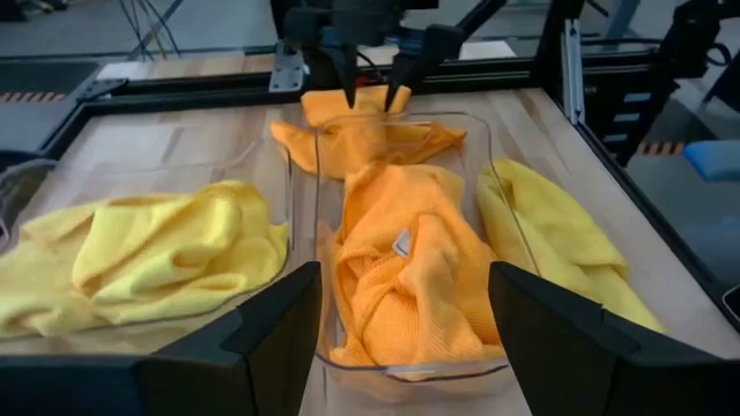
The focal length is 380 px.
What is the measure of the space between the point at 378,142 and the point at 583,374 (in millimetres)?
386

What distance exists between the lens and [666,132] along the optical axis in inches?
74.89

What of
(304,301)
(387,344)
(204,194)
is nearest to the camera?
(304,301)

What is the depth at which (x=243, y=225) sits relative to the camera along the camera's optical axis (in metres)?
0.307

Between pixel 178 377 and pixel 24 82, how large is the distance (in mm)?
3403

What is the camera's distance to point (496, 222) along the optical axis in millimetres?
379

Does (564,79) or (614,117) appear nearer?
(564,79)

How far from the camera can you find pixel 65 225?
0.957 ft

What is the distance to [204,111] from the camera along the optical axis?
0.578 metres

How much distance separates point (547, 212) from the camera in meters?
0.393

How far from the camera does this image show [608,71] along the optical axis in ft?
2.024

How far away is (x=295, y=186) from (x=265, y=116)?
0.172 m

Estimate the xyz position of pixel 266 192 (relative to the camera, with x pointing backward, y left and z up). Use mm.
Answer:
(-455, 130, 23)

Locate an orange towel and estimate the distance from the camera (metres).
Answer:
[360, 138], 0.433 metres

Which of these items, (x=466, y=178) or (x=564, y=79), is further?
(x=564, y=79)

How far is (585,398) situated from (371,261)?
0.721 ft

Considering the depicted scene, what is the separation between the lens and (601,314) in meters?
0.072

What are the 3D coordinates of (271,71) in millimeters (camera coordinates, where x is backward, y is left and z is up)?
(-648, 178, 244)
